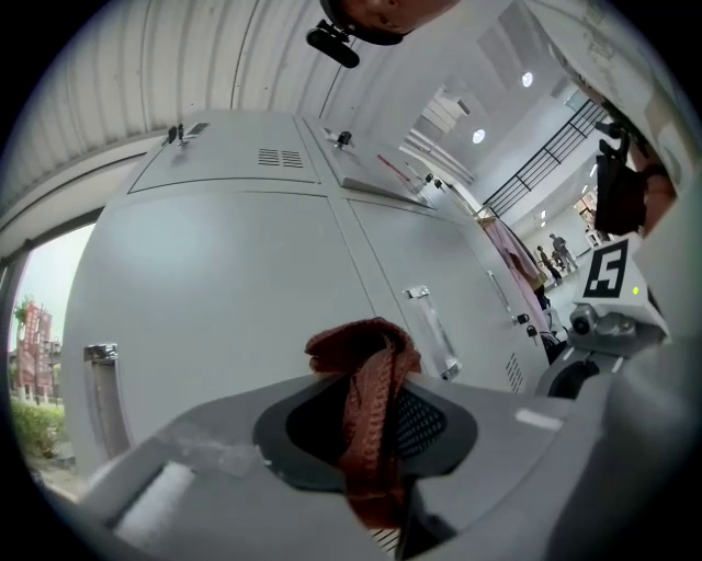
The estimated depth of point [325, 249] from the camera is 15cm.
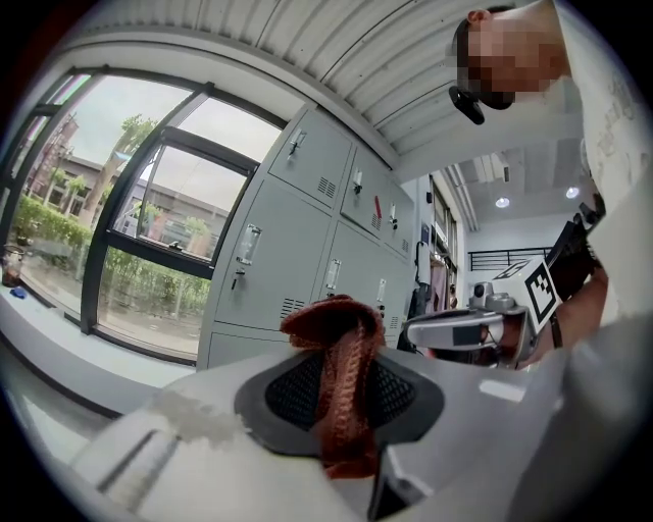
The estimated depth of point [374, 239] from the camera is 72cm.
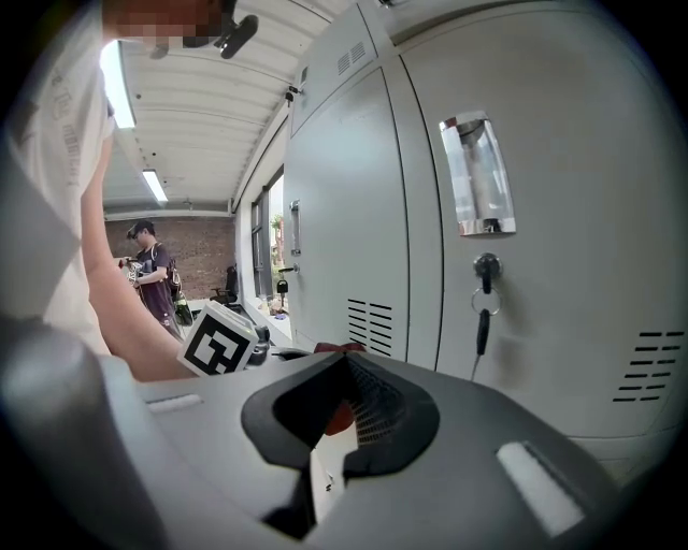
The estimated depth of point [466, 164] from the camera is 10cm.
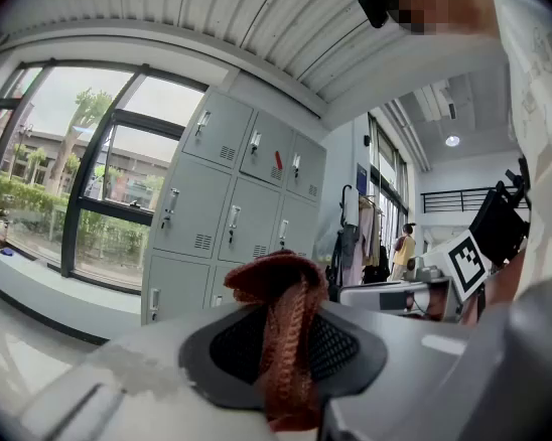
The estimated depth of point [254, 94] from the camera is 127cm.
